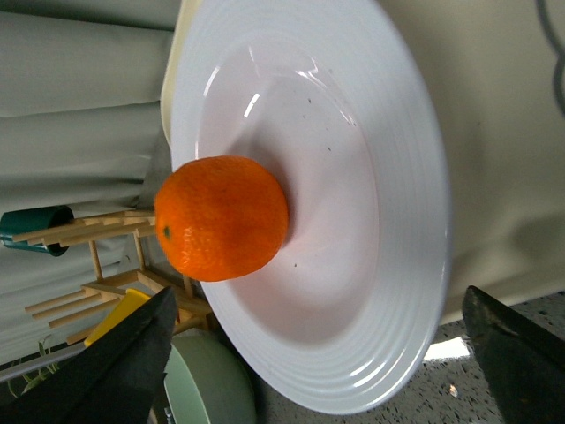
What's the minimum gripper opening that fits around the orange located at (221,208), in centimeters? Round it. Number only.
7

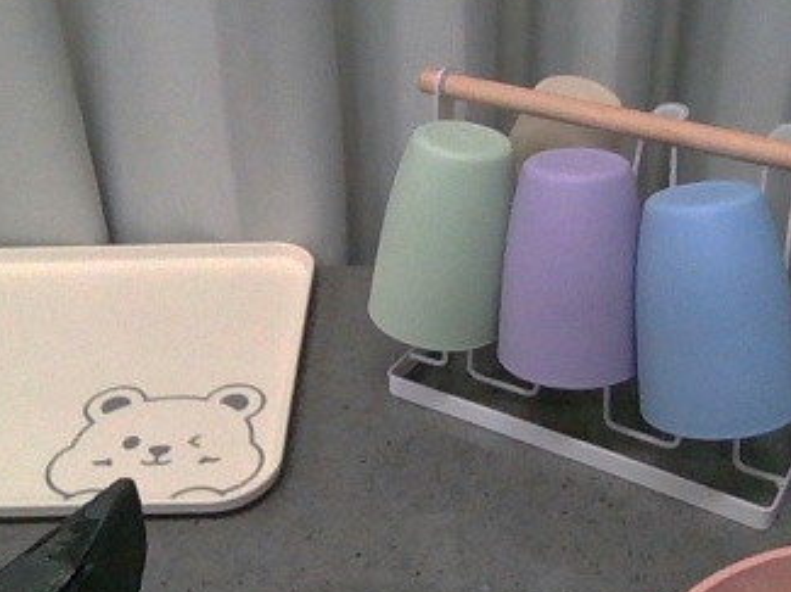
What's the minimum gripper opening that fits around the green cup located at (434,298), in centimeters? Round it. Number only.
7

